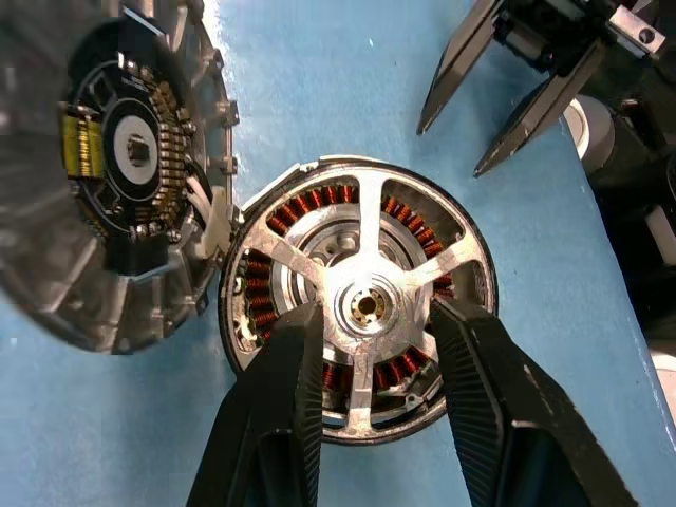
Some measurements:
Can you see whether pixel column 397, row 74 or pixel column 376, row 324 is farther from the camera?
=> Pixel column 397, row 74
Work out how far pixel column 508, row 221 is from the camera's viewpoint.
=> Approx. 0.204 m
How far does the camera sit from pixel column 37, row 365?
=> Approx. 0.143 m
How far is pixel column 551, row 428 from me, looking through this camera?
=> Approx. 0.060 m
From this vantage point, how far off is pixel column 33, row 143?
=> Approx. 0.062 m
